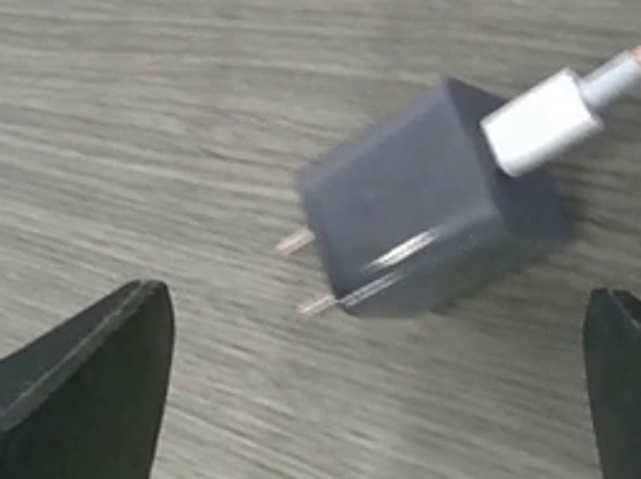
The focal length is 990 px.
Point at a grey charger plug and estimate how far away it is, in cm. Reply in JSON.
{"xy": [420, 218], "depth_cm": 15.4}
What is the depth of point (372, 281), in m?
0.16
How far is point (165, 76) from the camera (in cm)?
23.2
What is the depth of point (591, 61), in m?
0.17
